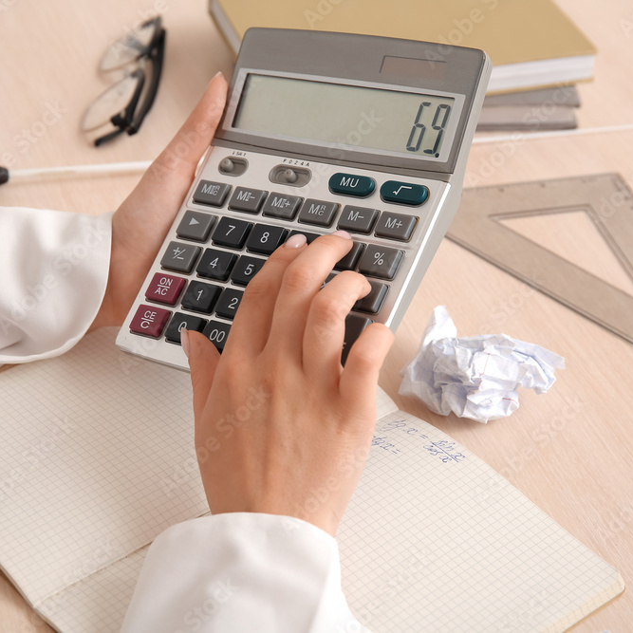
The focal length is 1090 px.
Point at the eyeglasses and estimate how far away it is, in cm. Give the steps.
Location: (130, 84)
Edges: (98, 146), (158, 16)
Size in the image = sqrt((158 - 98)**2 + (146 - 16)**2) = 143 px
Physical size ~ 8.3 cm
Distance from the camera = focal length * physical size / size in the image = 1090 * 8.3 / 143 = 63.3 cm
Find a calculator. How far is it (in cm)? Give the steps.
Location: (316, 176)
Edges: (120, 344), (473, 48)
Size in the image = sqrt((473 - 120)**2 + (344 - 48)**2) = 461 px
Physical size ~ 20.5 cm
Distance from the camera = focal length * physical size / size in the image = 1090 * 20.5 / 461 = 48.5 cm
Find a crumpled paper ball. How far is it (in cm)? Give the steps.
Location: (475, 370)
Edges: (403, 368), (561, 368)
Size in the image = 561 - 403 = 158 px
Physical size ~ 6.8 cm
Distance from the camera = focal length * physical size / size in the image = 1090 * 6.8 / 158 = 46.9 cm
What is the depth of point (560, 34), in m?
0.616
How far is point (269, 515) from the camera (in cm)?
39.5
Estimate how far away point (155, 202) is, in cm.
50.2
